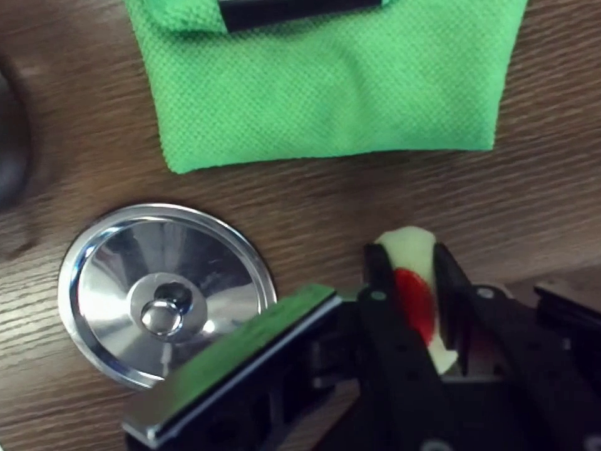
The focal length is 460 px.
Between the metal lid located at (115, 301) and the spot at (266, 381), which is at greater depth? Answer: metal lid located at (115, 301)
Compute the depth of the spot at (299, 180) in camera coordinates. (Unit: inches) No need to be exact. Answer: 7
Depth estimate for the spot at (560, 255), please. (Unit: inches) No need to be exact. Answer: 7
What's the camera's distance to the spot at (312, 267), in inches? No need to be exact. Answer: 8
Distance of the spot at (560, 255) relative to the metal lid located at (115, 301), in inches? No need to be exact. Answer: 8
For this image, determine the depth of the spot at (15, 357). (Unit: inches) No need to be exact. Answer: 9
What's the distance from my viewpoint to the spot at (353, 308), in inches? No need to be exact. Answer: 5
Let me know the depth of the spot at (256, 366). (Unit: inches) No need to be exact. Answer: 4
